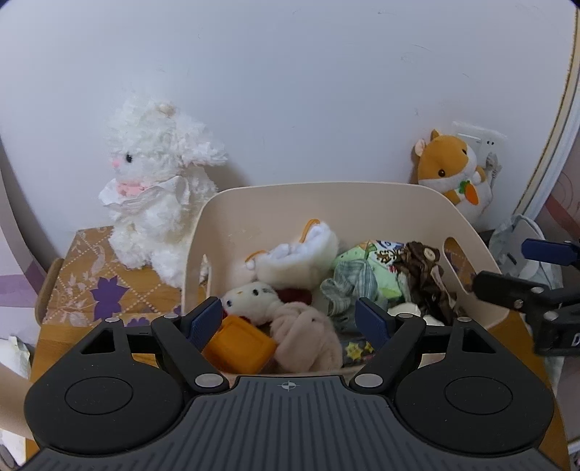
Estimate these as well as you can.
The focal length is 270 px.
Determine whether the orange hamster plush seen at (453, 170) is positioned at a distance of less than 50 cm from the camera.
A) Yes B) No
A)
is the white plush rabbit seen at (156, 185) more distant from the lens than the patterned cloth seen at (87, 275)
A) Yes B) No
B)
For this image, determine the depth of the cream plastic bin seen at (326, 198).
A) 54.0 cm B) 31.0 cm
B)
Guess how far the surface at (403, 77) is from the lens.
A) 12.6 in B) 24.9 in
A)
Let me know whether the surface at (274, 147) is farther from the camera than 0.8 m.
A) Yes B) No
B)
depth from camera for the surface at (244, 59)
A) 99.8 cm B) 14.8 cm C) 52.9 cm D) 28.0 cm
D)
